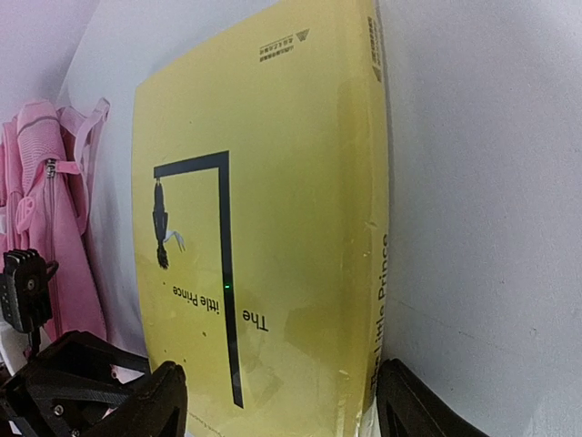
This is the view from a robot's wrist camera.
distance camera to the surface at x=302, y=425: 10 cm.
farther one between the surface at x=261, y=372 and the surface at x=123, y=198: The surface at x=123, y=198.
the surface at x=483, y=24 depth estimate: 7 cm.
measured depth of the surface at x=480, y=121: 7 cm.
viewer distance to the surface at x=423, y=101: 8 cm.
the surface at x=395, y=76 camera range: 9 cm.
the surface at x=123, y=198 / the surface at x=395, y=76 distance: 20 cm.
